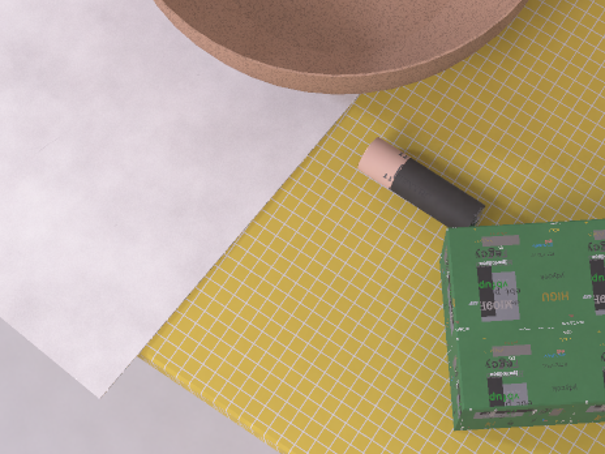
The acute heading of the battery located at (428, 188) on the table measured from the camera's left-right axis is 35 degrees.
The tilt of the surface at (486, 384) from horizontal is 0 degrees.
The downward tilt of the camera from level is 72 degrees.
